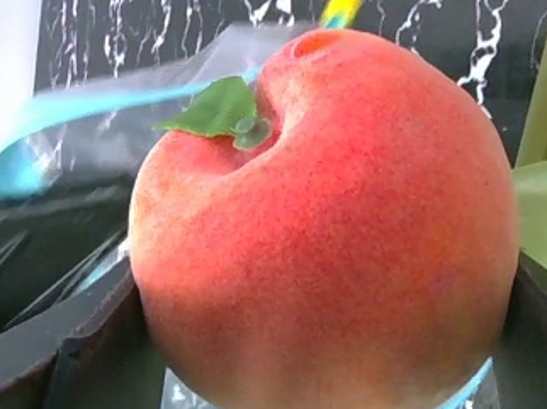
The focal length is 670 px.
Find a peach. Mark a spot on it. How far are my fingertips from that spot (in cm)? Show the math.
Where the fingertips would meet: pixel (333, 253), depth: about 14.9 cm
Peach: pixel (325, 270), depth: about 9.5 cm
Ahead = object depth - fingertip depth = 9.5 - 14.9 = -5.4 cm
Right of the fingertips: about -0.1 cm
Down from the fingertips: about -0.5 cm
Total distance = sqrt(ahead^2 + right^2 + down^2) = sqrt((-5.4)^2 + (-0.1)^2 + (-0.5)^2) = 5.4 cm
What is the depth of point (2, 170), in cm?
19.4
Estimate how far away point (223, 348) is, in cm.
9.9
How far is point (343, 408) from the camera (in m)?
0.101
